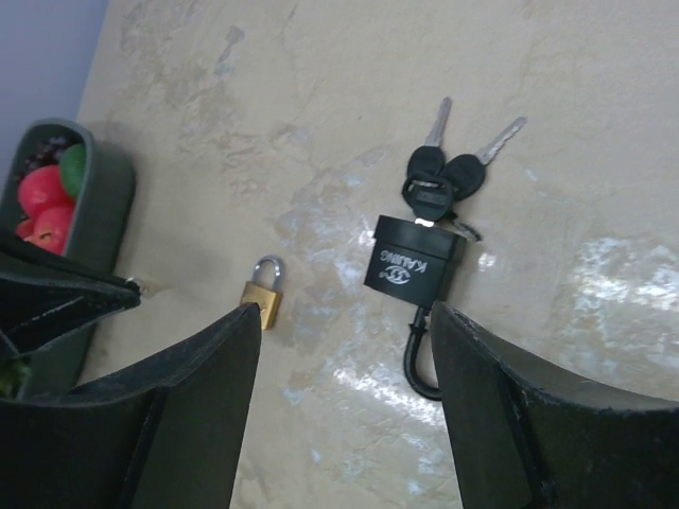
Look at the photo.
Input: Compared with the black padlock at x=416, y=259, is the brass padlock at x=258, y=294 further right or left in the photo?
Output: left
Input: Imagine someone sliding the thin metal key at x=465, y=170 over to the brass padlock at x=258, y=294. Right or left, in the image?
Output: left
Input: Is the black padlock at x=416, y=259 narrow enough for the jaws at an opening of 3 centimetres? Yes or no?
Output: no
Input: Which way across the photo must the silver key at x=486, y=154 be dragged so that it reaches the brass padlock at x=258, y=294? Answer right or left.
Output: left
